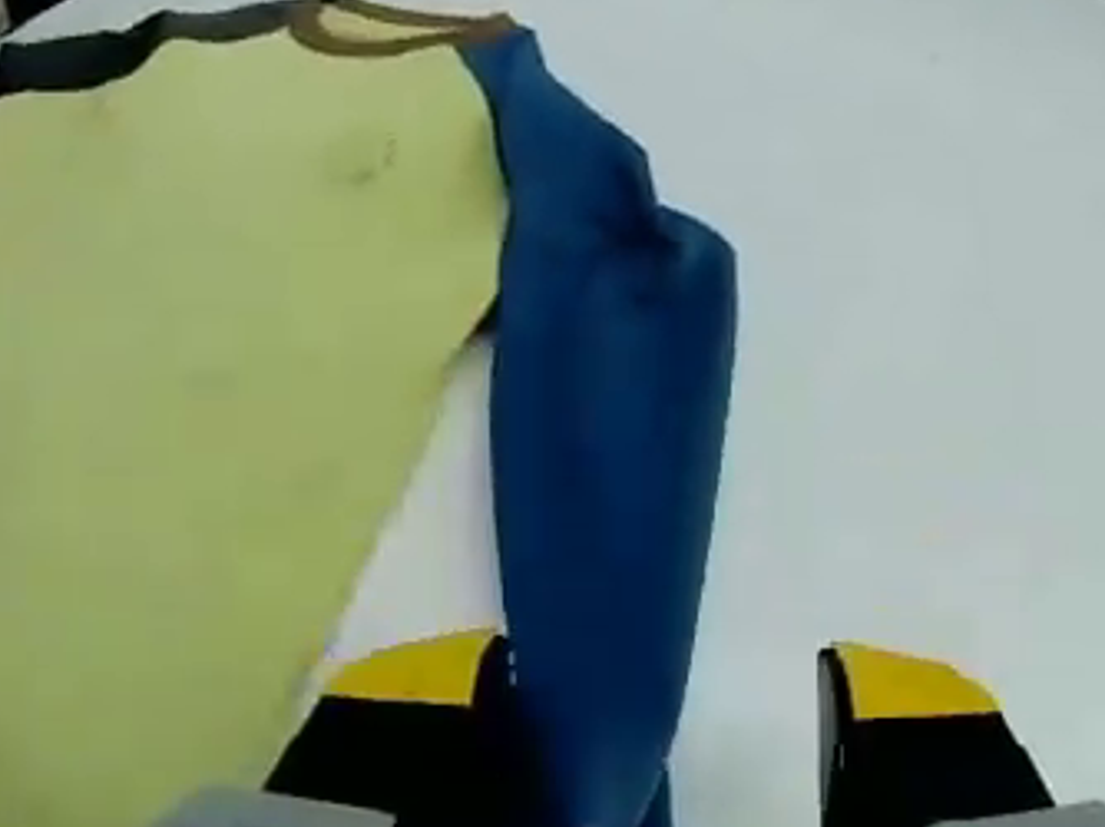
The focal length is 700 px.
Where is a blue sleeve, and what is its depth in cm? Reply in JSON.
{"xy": [613, 352], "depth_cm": 18.9}
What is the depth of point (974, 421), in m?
0.201
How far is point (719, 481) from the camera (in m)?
0.179
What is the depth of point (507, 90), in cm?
28.8
